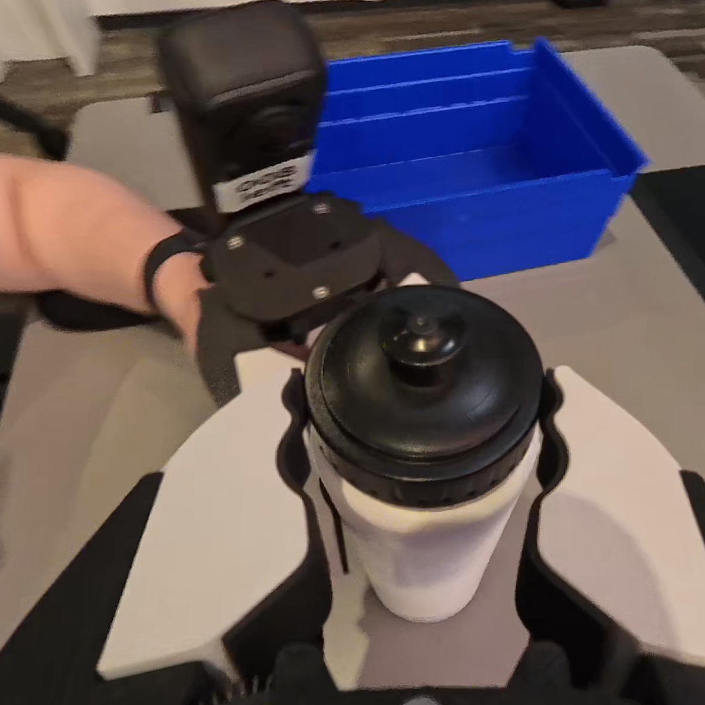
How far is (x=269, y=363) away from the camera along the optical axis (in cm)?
19.4

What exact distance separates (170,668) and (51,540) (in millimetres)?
332

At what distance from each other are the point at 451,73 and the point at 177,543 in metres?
0.52

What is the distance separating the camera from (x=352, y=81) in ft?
1.56

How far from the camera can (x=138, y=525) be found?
0.274ft

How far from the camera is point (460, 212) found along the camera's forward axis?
0.35 meters

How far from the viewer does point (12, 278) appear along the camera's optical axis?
0.41 m

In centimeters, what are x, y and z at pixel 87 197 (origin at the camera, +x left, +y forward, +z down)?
(18.0, 38.4, -10.5)

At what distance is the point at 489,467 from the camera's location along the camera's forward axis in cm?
11.1

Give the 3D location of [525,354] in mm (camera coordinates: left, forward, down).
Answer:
(-47, 124, 1)

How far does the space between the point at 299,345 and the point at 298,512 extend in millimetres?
134

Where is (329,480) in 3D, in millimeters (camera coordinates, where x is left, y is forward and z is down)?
(5, 135, 37)

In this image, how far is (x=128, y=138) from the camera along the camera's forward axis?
24.21 inches

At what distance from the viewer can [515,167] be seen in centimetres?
51.7

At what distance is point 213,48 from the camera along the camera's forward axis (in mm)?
144
